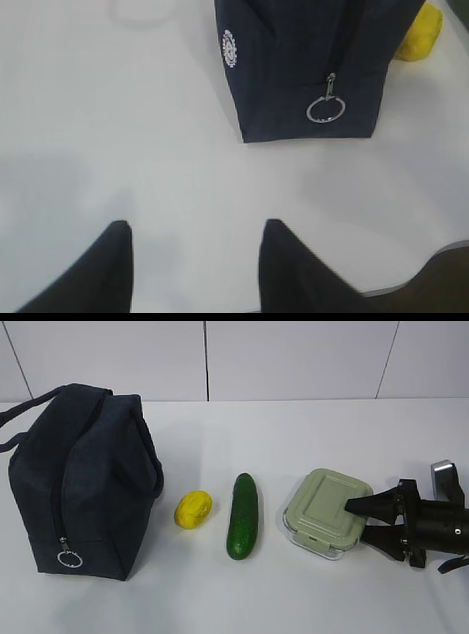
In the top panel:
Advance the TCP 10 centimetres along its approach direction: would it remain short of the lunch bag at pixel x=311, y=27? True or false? true
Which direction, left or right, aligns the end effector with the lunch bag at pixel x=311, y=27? I'm going with right.
